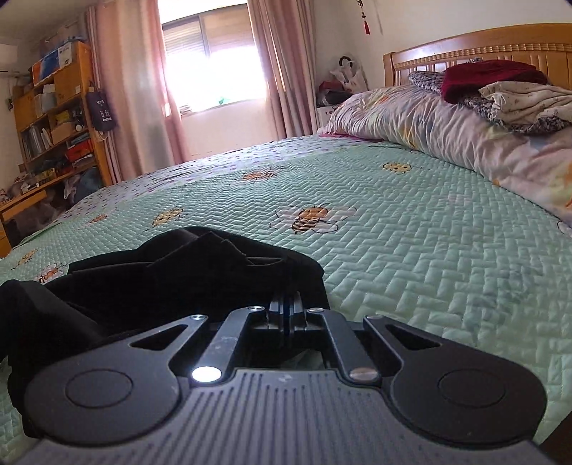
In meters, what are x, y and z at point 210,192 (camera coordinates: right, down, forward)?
(-0.210, -0.111, 0.705)

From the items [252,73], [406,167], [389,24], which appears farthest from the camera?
[252,73]

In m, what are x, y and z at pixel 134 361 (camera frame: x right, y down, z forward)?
(-0.039, 0.033, 0.055)

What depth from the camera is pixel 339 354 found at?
0.07m

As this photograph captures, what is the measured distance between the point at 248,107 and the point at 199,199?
199.1cm

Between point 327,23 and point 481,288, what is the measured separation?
2.72 m

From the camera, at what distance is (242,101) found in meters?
2.29

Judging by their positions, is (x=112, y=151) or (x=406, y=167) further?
(x=112, y=151)

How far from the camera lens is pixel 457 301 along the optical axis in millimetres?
196

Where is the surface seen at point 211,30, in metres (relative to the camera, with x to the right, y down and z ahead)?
(-0.880, -2.371, 2.377)

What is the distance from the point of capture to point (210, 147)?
7.781 feet

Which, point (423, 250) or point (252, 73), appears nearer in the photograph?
point (423, 250)

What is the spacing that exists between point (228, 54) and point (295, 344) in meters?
3.08

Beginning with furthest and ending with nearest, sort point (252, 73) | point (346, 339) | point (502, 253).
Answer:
point (252, 73) → point (502, 253) → point (346, 339)

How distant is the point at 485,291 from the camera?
0.637 ft

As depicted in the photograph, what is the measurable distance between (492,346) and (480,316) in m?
0.03

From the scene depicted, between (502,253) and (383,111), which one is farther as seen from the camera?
(383,111)

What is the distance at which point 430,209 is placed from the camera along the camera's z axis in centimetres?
36.8

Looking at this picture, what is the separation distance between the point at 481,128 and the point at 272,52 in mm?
2223

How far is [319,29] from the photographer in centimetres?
198.8

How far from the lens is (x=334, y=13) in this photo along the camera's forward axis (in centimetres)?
189.4

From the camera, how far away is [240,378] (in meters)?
0.05

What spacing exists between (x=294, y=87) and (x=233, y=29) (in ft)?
4.19
